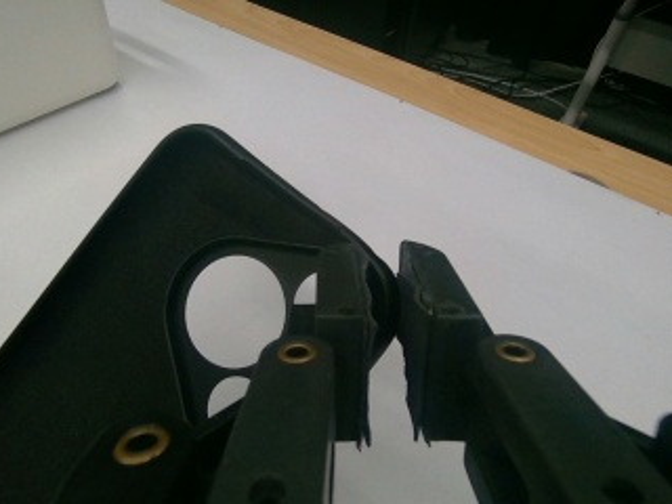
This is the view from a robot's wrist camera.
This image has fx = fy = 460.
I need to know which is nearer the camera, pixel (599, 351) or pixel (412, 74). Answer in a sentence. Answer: Checking pixel (599, 351) against pixel (412, 74), the one with less depth is pixel (599, 351).
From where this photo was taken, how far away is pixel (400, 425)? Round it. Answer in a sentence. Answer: The camera sees pixel (400, 425) at a depth of 8 in.
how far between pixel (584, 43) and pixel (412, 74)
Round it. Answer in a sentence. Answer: The direct distance between pixel (584, 43) and pixel (412, 74) works out to 68 in.
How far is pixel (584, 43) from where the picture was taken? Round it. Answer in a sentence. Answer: The estimated depth of pixel (584, 43) from the camera is 70 in.
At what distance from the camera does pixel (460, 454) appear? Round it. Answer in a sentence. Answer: The z-distance from the camera to pixel (460, 454) is 7 in.
